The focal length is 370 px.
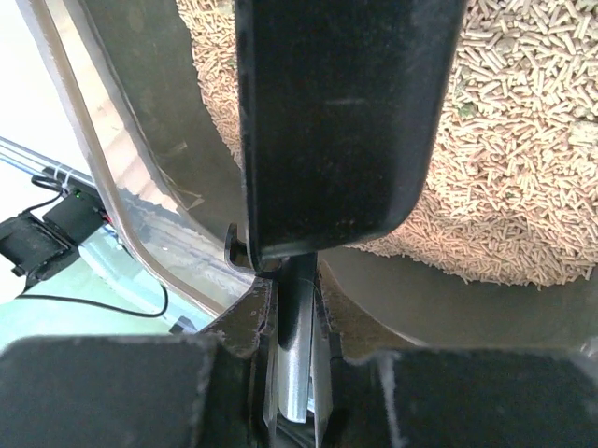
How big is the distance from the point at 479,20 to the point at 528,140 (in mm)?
51

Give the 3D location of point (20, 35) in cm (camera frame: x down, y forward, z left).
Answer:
(-16.6, 31.9, 24.8)

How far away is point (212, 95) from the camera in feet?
0.72

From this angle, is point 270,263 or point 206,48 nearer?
point 270,263

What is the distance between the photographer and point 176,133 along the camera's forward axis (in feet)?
0.74

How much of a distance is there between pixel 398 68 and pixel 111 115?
0.519ft

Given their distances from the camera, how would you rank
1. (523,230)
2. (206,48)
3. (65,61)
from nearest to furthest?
(65,61), (523,230), (206,48)

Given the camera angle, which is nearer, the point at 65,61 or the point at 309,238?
the point at 309,238

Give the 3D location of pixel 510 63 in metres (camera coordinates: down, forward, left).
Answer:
(-0.056, 0.126, -0.073)

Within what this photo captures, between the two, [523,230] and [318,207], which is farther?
[523,230]

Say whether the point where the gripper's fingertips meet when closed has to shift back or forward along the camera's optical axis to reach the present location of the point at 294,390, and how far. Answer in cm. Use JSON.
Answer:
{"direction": "back", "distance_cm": 2.5}

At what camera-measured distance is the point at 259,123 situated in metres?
0.07

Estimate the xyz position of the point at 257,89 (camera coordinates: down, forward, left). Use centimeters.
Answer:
(-2.5, 6.8, 0.8)

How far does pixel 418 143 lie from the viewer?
83mm

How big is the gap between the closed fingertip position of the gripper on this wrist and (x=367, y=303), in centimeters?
10.7

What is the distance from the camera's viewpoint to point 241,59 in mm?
66

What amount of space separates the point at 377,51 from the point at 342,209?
1.39 inches

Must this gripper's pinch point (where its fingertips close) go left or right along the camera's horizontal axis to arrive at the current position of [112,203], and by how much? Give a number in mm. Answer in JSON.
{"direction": "left", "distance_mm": 96}

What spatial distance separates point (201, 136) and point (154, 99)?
0.04 metres

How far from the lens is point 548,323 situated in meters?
0.18

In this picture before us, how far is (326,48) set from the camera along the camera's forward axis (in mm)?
67

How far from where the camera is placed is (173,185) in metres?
0.24

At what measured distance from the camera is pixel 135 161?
204 mm

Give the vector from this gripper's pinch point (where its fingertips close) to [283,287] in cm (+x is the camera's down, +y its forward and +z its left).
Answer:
(0.4, -3.2, 0.4)

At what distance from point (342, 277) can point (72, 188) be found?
470 mm

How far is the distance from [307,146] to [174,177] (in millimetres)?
181

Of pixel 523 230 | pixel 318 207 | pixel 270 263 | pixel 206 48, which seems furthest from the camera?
pixel 206 48
